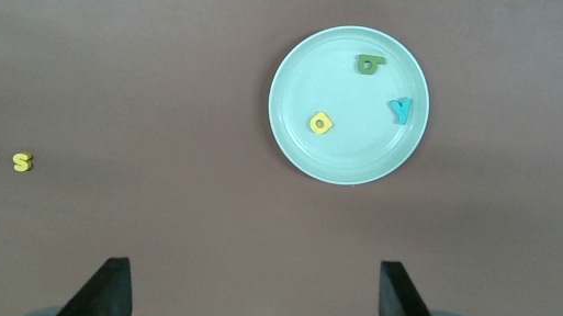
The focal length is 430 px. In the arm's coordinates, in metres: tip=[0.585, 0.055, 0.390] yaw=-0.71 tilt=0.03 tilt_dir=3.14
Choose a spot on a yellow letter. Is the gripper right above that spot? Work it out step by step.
Yellow letter: pixel (323, 123)
Going straight down, the gripper lands at: (281, 123)
Offset right in the image ≈ 0.053 m
Offset up in the image ≈ -0.002 m
Image right, in the arm's axes = (cos(yaw), sin(yaw)) = (cos(-0.71), sin(-0.71)) = (0.758, -0.652)
Image up, in the arm's axes = (-sin(yaw), cos(yaw)) = (0.652, 0.758)
Move = offset right × image right + offset up × image up = 0.053 × (0.758, -0.652) + (-0.002) × (0.652, 0.758) = (0.039, -0.036) m
Target = tip + move = (0.585, 0.055) + (0.039, -0.036) = (0.624, 0.019) m
Length of the move = √(0.039² + (-0.036)²) = 0.053 m
Lined up (within 0.02 m)? 0.053 ≥ 0.02, so no
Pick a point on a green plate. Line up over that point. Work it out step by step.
Green plate: pixel (306, 154)
Going straight down, the gripper lands at: (281, 123)
Offset right in the image ≈ 0.032 m
Offset up in the image ≈ -0.042 m
Image right, in the arm's axes = (cos(yaw), sin(yaw)) = (cos(-0.71), sin(-0.71)) = (0.758, -0.652)
Image up, in the arm's axes = (-sin(yaw), cos(yaw)) = (0.652, 0.758)
Move = offset right × image right + offset up × image up = 0.032 × (0.758, -0.652) + (-0.042) × (0.652, 0.758) = (-0.003, -0.053) m
Target = tip + move = (0.585, 0.055) + (-0.003, -0.053) = (0.582, 0.002) m
Length of the move = √((-0.003)² + (-0.053)²) = 0.053 m
Lined up before moving (within 0.02 m)? 0.053 ≥ 0.02, so no
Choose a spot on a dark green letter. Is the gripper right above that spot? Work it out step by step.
Dark green letter: pixel (369, 65)
Going straight down, the gripper lands at: (281, 123)
Offset right in the image ≈ 0.111 m
Offset up in the image ≈ 0.072 m
Image right, in the arm's axes = (cos(yaw), sin(yaw)) = (cos(-0.71), sin(-0.71)) = (0.758, -0.652)
Image up, in the arm's axes = (-sin(yaw), cos(yaw)) = (0.652, 0.758)
Move = offset right × image right + offset up × image up = 0.111 × (0.758, -0.652) + 0.072 × (0.652, 0.758) = (0.131, -0.018) m
Target = tip + move = (0.585, 0.055) + (0.131, -0.018) = (0.716, 0.037) m
Length of the move = √(0.131² + (-0.018)²) = 0.132 m
Lined up (within 0.02 m)? 0.132 ≥ 0.02, so no
